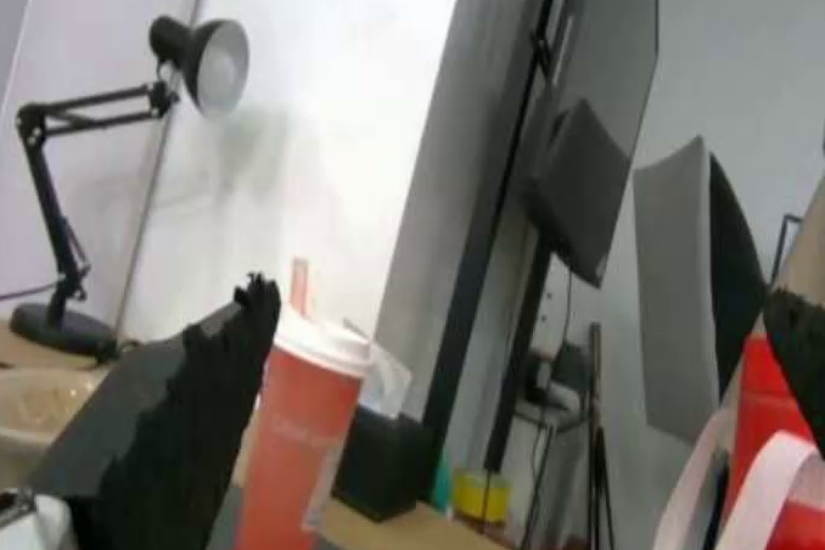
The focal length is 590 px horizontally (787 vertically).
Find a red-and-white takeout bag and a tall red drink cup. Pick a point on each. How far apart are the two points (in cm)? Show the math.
Red-and-white takeout bag: pixel (817, 548), depth ≈ 24.9 cm
Tall red drink cup: pixel (286, 472), depth ≈ 44.7 cm
Offset in the image plane ≈ 28.9 cm
Depth offset = 44.7 - 24.9 = 19.8 cm
Total distance = √(offset in the image plane² + depth offset²) = √(28.9² + 19.8²) = 35.0 cm
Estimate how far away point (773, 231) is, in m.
2.607
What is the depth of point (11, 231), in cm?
122.0
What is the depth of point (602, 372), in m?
2.866
